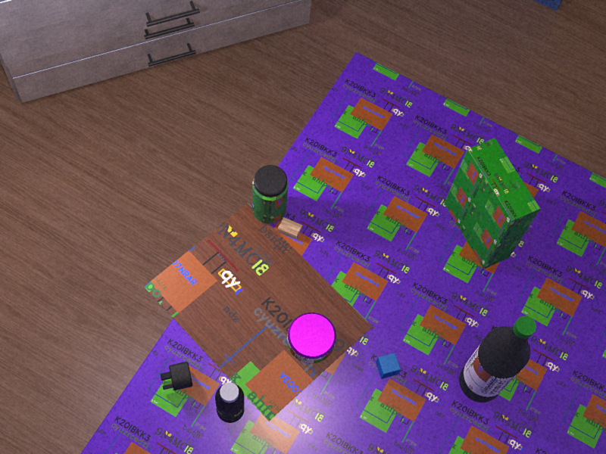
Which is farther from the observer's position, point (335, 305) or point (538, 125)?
point (538, 125)

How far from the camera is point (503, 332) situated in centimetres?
146.6

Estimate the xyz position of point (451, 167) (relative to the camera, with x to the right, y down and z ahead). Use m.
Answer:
(0.288, -0.116, 1.845)

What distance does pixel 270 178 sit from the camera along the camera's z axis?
65.89 inches

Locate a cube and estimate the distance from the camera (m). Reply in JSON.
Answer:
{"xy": [388, 365], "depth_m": 1.637}

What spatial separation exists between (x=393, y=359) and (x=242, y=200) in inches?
39.36

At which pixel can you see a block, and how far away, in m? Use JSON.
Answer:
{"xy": [289, 228], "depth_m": 1.752}

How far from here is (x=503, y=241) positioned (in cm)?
165.4

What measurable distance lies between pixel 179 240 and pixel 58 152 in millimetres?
422

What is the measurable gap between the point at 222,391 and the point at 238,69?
54.82 inches

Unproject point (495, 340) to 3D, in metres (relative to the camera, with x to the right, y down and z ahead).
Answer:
(0.298, 0.177, 1.473)

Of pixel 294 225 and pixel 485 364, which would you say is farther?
pixel 294 225

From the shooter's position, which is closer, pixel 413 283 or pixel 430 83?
pixel 413 283

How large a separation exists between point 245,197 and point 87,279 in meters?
0.465

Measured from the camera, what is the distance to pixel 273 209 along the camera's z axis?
1711 mm

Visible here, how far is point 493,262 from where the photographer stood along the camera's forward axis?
5.726 feet

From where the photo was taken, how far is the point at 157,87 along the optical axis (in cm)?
267.5

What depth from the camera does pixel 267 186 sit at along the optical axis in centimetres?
166.6

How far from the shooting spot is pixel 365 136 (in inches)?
73.41
